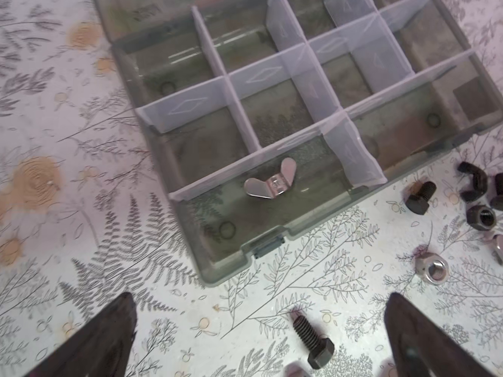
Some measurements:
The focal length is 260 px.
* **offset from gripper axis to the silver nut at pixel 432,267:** Right by 16 centimetres, then down by 10 centimetres
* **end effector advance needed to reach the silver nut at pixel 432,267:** 11 centimetres
